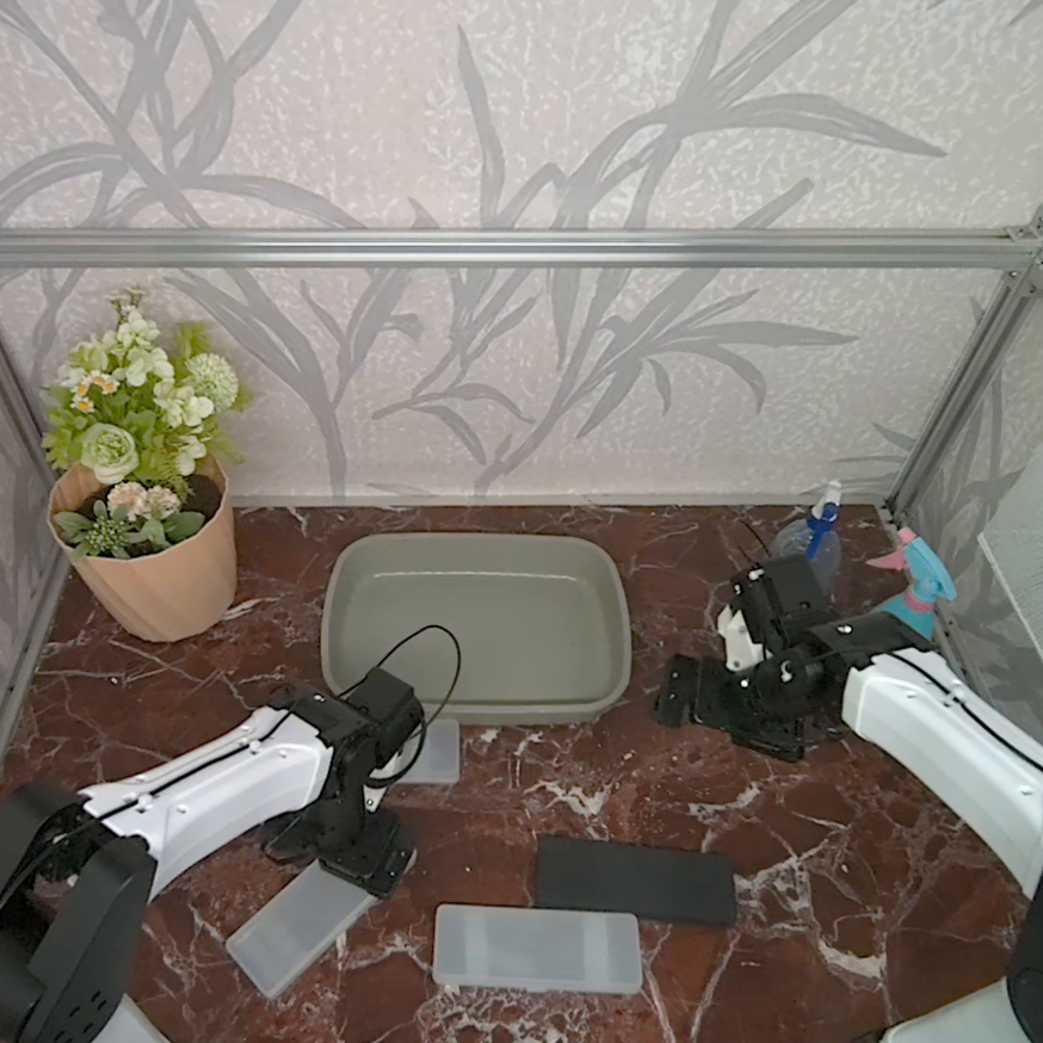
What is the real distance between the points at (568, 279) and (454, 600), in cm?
41.3
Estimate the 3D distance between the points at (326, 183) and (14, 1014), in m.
0.809
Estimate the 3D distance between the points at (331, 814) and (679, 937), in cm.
38.5
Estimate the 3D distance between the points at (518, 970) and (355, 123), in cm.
84.6
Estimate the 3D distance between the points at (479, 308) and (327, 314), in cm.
18.1
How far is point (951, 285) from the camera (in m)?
1.027
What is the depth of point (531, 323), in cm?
106.6
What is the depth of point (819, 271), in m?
1.014
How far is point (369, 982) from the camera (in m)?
0.835
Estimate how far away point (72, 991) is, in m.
0.441
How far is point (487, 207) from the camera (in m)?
0.952
